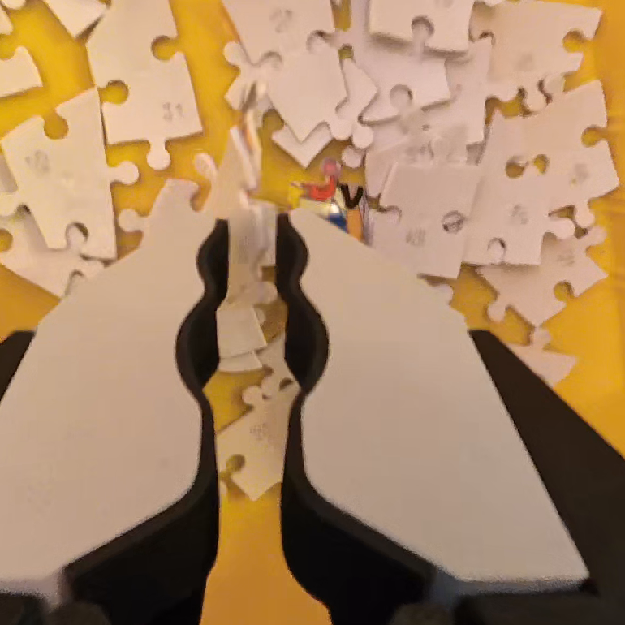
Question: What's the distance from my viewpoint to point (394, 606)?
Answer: 6.9 cm

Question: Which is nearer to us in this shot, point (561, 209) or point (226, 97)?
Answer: point (226, 97)

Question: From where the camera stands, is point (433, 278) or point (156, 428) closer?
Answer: point (156, 428)

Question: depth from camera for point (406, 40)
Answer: 16.0 cm

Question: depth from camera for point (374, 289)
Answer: 10.3 cm

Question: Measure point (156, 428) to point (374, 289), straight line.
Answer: 4.2 cm

